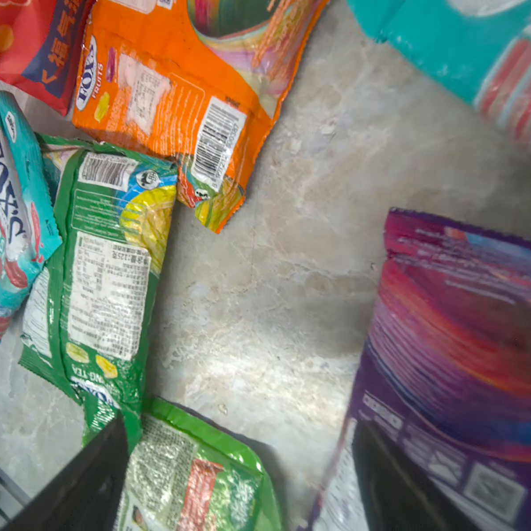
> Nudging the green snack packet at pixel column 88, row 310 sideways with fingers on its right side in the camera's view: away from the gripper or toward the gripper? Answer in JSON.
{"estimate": "away from the gripper"}
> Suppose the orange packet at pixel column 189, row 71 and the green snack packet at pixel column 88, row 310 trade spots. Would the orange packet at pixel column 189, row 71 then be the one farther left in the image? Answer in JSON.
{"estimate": "yes"}
